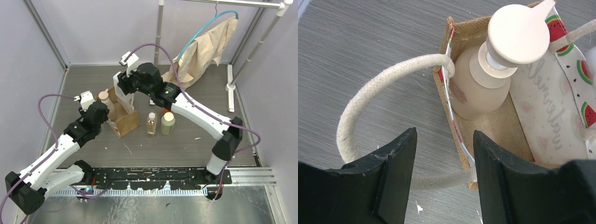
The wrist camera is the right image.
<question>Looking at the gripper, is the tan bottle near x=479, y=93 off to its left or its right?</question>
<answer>The tan bottle near x=479, y=93 is positioned to the gripper's right.</answer>
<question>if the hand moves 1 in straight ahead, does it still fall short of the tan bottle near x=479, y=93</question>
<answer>yes</answer>
